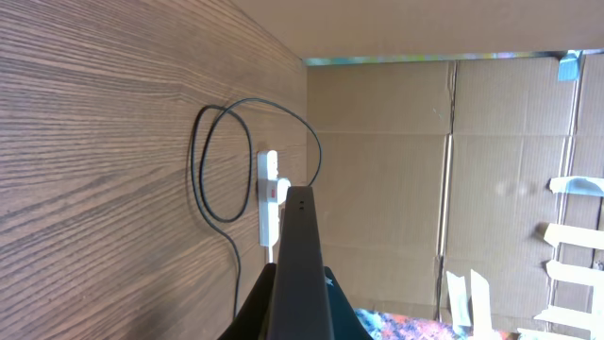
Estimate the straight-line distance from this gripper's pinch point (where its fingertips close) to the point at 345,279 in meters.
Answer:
1.01

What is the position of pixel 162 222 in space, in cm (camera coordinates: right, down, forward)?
(-16.9, 6.3, 37.0)

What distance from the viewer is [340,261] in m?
1.04

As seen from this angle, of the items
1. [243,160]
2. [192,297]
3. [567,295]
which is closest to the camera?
[192,297]

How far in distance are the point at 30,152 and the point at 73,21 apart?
11.6cm

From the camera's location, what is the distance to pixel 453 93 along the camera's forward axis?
2.882 ft

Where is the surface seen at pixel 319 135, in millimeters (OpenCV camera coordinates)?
(54, -113, 998)

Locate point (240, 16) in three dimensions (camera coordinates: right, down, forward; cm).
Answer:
(-11.1, -27.3, 54.2)

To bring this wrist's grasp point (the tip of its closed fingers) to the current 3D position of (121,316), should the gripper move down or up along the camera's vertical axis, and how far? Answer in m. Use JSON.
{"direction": "down", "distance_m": 0.118}

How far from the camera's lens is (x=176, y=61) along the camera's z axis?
383 mm

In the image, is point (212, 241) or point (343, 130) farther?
point (343, 130)

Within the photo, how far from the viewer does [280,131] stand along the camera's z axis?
0.76m

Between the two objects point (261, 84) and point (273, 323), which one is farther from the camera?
point (261, 84)

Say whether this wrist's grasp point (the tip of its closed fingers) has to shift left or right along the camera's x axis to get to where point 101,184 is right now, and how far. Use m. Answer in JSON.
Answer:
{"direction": "left", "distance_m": 0.189}

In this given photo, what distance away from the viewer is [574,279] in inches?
33.92

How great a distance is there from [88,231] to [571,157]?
1.08 meters

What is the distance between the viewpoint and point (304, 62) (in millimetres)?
949

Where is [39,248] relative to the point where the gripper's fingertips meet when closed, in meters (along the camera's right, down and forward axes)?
(-0.204, 0.027, 0.141)

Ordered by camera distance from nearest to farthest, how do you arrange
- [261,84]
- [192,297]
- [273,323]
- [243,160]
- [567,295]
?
[273,323], [192,297], [243,160], [261,84], [567,295]

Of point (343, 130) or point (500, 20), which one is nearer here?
point (500, 20)

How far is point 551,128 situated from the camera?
0.83 m

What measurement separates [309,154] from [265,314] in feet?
3.13

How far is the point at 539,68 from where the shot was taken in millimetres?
814

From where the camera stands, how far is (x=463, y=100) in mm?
874

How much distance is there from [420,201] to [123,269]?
0.83 m

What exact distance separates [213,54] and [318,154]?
0.58 m

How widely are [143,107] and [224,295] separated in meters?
0.34
